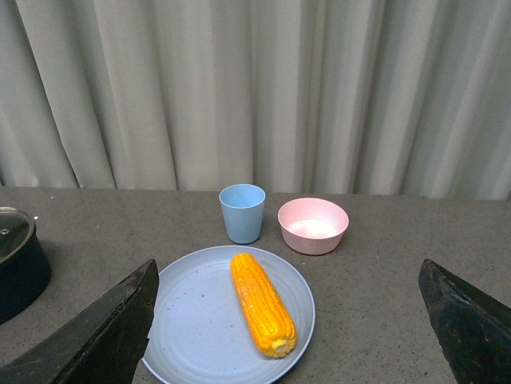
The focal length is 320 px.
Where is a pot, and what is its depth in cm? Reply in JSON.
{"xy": [20, 273], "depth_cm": 42.8}
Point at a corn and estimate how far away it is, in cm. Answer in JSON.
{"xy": [263, 304], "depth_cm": 38.0}
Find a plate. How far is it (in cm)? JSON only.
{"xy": [192, 321], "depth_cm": 41.1}
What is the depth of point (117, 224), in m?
0.604
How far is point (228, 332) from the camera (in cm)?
39.7
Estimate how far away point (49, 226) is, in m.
0.603
